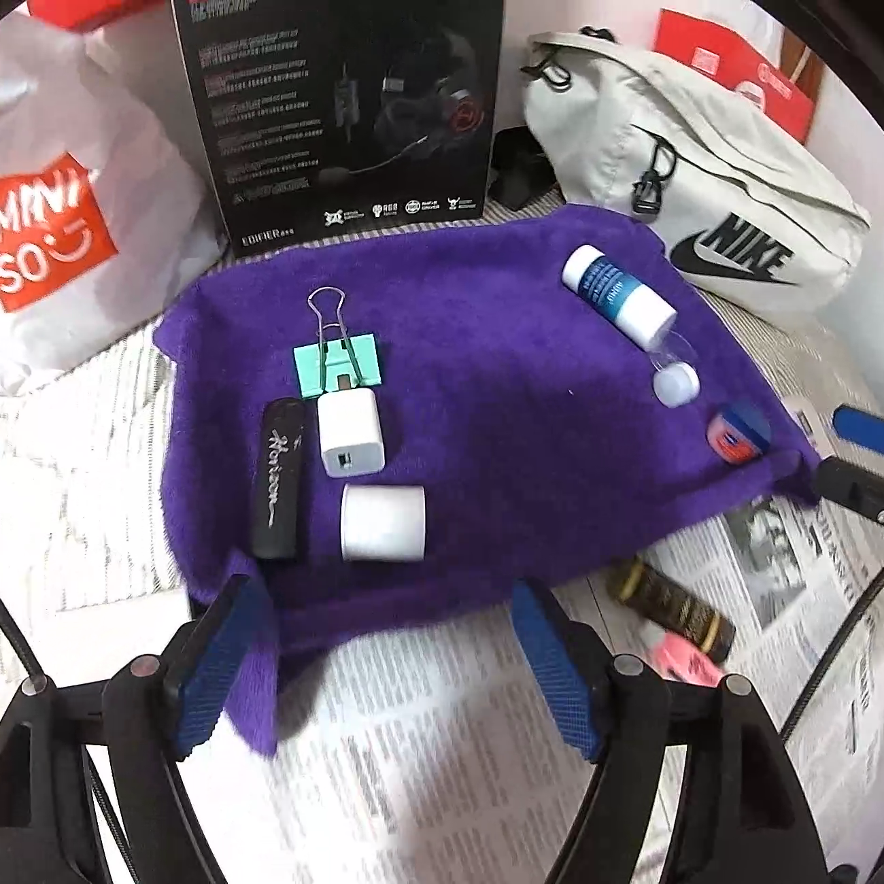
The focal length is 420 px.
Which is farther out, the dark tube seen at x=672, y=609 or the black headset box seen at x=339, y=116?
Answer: The black headset box.
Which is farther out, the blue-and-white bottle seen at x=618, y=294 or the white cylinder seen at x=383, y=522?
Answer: The blue-and-white bottle.
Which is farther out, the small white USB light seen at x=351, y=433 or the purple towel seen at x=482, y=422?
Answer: The purple towel.
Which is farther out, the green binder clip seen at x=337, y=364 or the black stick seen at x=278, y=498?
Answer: The green binder clip.
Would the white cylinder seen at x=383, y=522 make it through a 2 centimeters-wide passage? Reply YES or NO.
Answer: NO.
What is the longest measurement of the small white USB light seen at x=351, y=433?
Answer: Approximately 39 millimeters.
